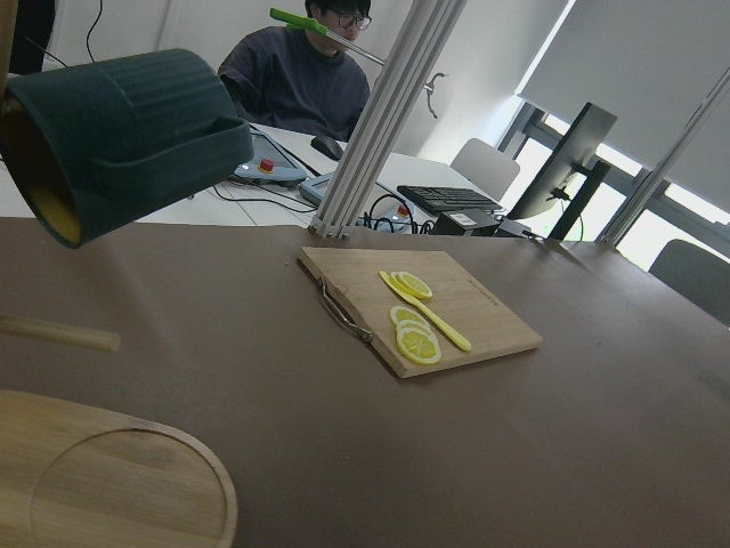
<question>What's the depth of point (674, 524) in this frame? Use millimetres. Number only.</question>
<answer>598</answer>
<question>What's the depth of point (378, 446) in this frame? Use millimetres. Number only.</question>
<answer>499</answer>
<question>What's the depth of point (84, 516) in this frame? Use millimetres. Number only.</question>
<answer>326</answer>
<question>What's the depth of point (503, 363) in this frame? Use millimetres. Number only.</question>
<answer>740</answer>
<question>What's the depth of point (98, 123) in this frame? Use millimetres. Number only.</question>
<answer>235</answer>
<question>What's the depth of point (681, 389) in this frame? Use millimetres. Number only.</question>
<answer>946</answer>
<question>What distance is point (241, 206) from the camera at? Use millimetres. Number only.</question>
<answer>1026</answer>
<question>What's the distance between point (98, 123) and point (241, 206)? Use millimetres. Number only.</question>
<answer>803</answer>
